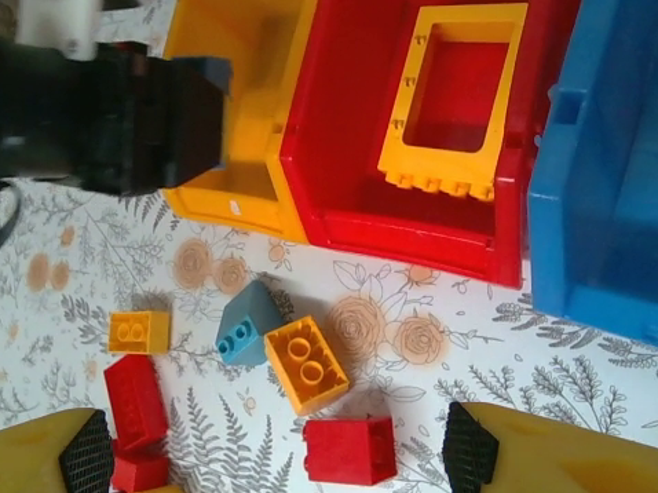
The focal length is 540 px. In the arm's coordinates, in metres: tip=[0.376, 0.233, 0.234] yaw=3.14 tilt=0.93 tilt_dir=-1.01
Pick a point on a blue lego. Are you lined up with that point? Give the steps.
Blue lego: pixel (249, 316)
Where the gripper would land if it went straight down: (536, 402)
Error right in the image ≈ -0.146 m
Error up in the image ≈ 0.054 m
Image right, in the arm's axes = (cos(yaw), sin(yaw)) = (cos(3.14), sin(3.14)) = (-1.000, 0.002)
Image up, in the arm's axes = (-sin(yaw), cos(yaw)) = (-0.002, -1.000)
Move = error right * image right + error up * image up = -0.146 * (-1.000, 0.002) + 0.054 * (-0.002, -1.000) = (0.146, -0.054) m
Goal = tip + move = (0.376, 0.233) + (0.146, -0.054) = (0.522, 0.179) m
Length of the move = sqrt(0.146^2 + (-0.054)^2) = 0.156 m
Lined up (within 0.02 m)? 0.156 >= 0.02, so no
